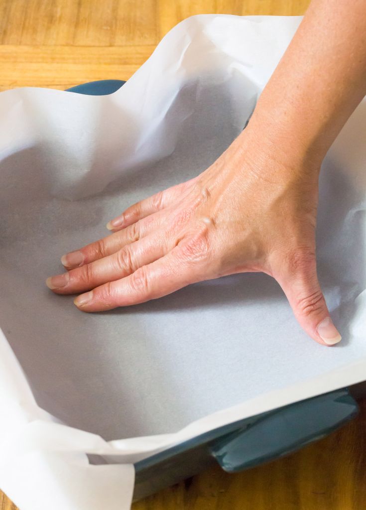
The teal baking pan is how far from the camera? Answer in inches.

23.2

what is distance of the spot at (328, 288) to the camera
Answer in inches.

29.0

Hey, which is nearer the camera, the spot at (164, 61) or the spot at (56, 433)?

spot at (56, 433)

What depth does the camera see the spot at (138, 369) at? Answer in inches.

27.5

